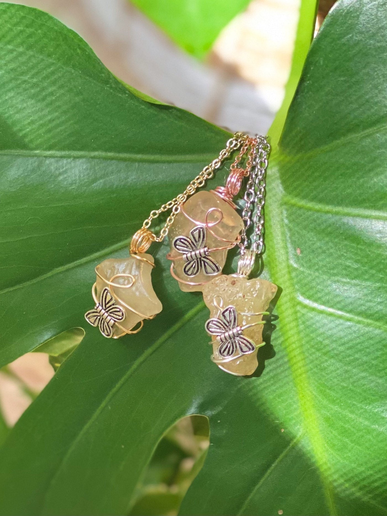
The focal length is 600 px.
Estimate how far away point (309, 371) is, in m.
0.165
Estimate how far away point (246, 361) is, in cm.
16.2
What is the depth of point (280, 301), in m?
0.166
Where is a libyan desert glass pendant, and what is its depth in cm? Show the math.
Location: (237, 321)
Edges: (235, 374), (239, 275)
Apparent span = √((239 − 235)² + (374 − 275)²) = 99 px
Actual span ≈ 2.7 cm
Distance = focal length × actual span / apparent span = 600 × 2.7 / 99 = 16.4 cm
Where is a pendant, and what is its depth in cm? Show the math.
Location: (203, 239)
Edges: (184, 291), (218, 194)
Apparent span = √((218 − 184)² + (291 − 194)²) = 103 px
Actual span ≈ 2.9 cm
Distance = focal length × actual span / apparent span = 600 × 2.9 / 103 = 16.9 cm
